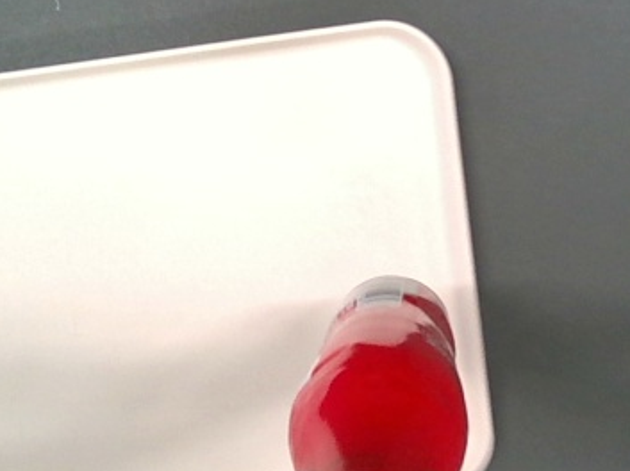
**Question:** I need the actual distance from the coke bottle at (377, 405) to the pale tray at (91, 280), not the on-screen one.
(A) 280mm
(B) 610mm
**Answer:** (A)

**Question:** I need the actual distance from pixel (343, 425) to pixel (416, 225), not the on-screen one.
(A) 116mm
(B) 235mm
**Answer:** (B)

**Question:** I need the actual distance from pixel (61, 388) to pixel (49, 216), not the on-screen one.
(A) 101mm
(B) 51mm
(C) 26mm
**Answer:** (A)

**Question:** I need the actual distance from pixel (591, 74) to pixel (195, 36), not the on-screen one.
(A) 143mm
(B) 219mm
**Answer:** (B)

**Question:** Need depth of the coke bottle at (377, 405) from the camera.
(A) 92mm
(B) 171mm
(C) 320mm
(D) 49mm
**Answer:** (B)

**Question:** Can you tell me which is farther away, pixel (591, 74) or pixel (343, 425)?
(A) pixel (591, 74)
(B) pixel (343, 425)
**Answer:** (A)

